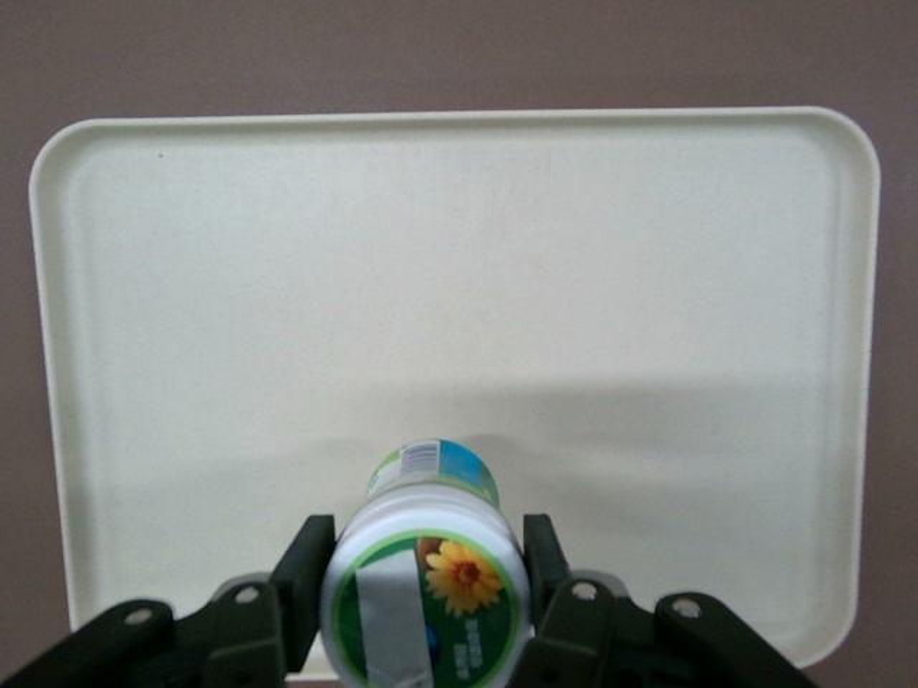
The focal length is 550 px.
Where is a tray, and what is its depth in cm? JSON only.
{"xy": [617, 301], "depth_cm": 26.3}
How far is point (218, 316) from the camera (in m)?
0.26
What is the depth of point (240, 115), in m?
0.26
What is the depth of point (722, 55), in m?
0.25
